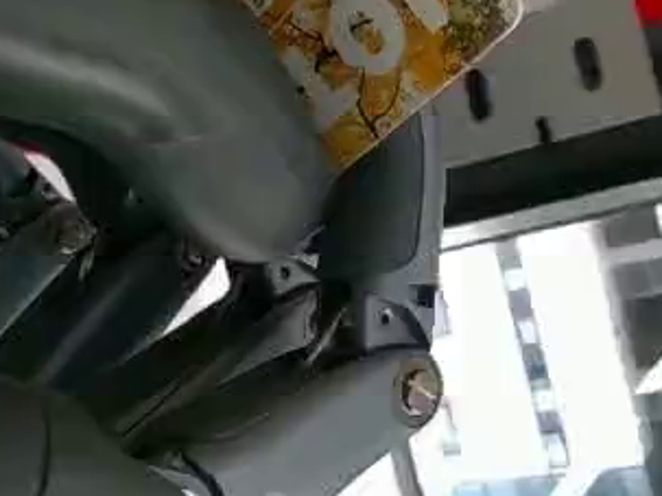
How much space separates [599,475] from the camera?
3.56m

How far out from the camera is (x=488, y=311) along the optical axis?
3714 mm

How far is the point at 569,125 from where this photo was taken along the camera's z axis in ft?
2.72

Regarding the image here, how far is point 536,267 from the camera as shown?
142.07 inches

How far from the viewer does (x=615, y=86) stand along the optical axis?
0.82 m

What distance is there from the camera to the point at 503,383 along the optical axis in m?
3.70

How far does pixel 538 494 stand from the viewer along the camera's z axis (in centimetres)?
368.2

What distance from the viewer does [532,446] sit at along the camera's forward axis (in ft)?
12.05
